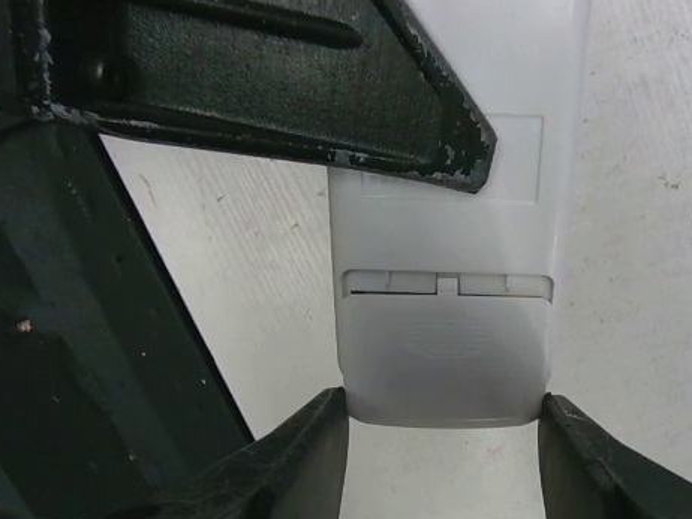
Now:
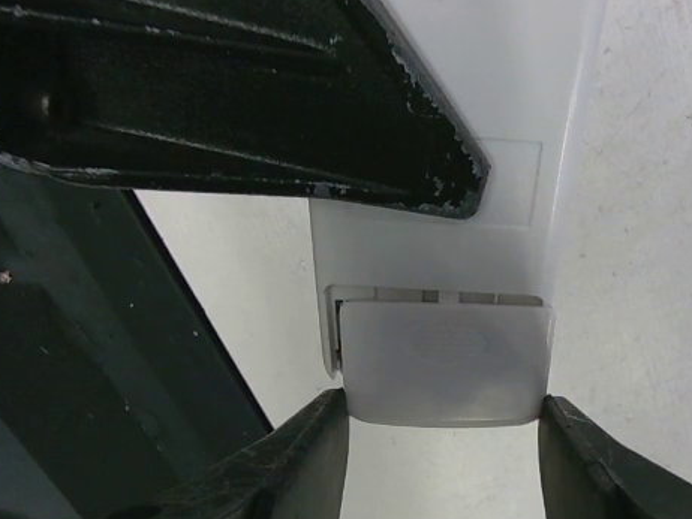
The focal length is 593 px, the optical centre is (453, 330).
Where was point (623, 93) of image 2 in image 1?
[602, 157]
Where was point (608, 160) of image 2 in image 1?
[591, 216]
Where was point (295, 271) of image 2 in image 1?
[303, 320]
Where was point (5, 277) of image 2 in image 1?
[26, 326]
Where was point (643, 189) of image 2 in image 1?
[624, 242]
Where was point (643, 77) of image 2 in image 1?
[618, 143]
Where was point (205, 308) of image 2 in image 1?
[215, 357]
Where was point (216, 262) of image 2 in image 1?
[228, 312]
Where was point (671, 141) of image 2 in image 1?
[647, 198]
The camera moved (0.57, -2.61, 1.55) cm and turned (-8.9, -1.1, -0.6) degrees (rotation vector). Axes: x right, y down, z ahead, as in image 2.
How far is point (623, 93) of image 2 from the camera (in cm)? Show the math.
Match in image 1: (602, 157)
Lens distortion: small
With the camera's turn undone = (602, 157) rotated by (8.9, 1.1, 0.6) degrees = (626, 52)
Parallax in y = 52 - 93 = -41 px
Pixels from centre = 52 - 330 = -278 px
Depth = (focal length × move down - pixels from centre × move ahead) / parallax = (593 × (-2.61) - (-278) × 1.55) / (-41) = (-1547.73 - (-430.9)) / (-41) = -1116.83 / (-41) = 27.2 cm
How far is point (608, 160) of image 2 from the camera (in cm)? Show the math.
Match in image 1: (591, 216)
Lens distortion: small
With the camera's turn undone = (591, 216) rotated by (8.9, 1.1, 0.6) degrees = (611, 118)
Parallax in y = 118 - 160 = -42 px
Pixels from centre = 118 - 330 = -212 px
Depth = (focal length × move down - pixels from centre × move ahead) / parallax = (593 × (-2.61) - (-212) × 1.55) / (-42) = (-1547.73 - (-328.6)) / (-42) = -1219.13 / (-42) = 29.0 cm
